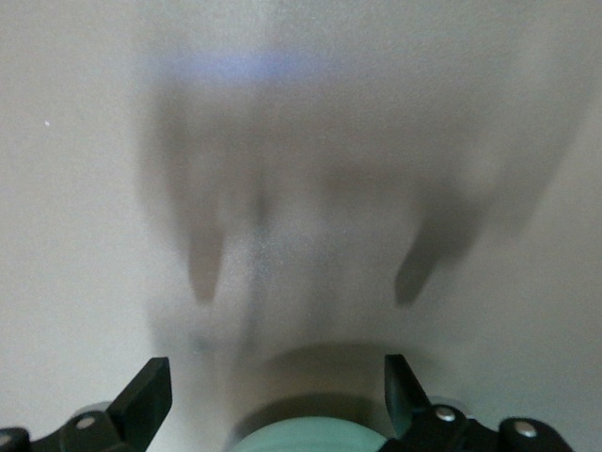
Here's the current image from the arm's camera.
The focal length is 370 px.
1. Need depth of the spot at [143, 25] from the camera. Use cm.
Its depth is about 11.5cm.
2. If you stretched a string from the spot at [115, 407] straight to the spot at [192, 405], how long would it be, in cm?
I'd say 9.7cm.
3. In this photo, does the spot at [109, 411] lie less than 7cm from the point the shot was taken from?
No
